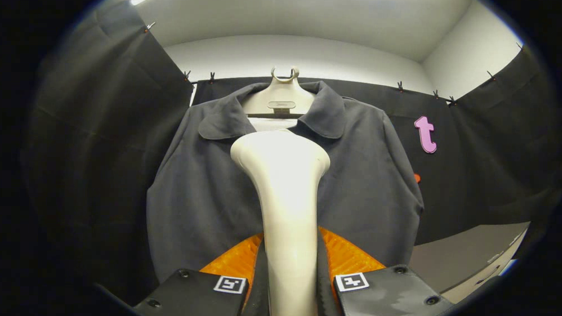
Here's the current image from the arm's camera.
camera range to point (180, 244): 21.6 cm
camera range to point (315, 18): 162.3 cm
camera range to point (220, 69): 185.4 cm
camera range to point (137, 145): 66.0 cm
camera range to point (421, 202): 20.5 cm
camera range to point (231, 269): 8.2 cm
